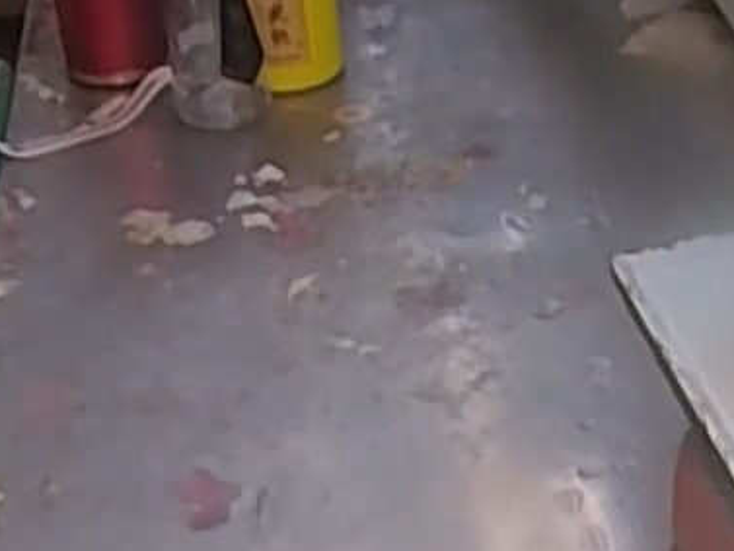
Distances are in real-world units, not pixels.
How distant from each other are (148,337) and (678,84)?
17.44 inches

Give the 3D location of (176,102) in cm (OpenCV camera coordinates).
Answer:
(-13.4, -12.2, 89.1)

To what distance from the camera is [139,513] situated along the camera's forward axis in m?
0.579

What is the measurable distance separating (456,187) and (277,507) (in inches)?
11.31

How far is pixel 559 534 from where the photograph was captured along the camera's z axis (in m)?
0.558

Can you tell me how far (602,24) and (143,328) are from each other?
481mm

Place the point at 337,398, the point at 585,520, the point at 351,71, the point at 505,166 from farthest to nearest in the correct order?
the point at 351,71
the point at 505,166
the point at 337,398
the point at 585,520

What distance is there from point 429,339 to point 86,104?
0.381 m

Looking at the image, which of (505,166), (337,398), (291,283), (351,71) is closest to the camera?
(337,398)

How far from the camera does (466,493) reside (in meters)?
0.581

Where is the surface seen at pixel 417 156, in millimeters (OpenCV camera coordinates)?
(33, -77, 829)

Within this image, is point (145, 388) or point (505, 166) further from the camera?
point (505, 166)

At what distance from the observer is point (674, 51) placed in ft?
3.117

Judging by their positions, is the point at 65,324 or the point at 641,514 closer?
the point at 641,514

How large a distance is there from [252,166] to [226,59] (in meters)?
0.079

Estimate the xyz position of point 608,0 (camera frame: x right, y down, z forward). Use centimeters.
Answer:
(19.4, -22.1, 102.0)

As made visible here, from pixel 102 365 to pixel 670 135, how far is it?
407 millimetres

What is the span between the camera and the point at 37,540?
1.867 ft

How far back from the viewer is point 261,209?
78.4 cm

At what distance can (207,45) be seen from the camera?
857 mm

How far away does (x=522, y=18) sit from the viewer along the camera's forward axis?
1.009 metres

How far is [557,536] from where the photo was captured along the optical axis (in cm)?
55.8

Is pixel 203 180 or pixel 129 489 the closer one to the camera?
pixel 129 489
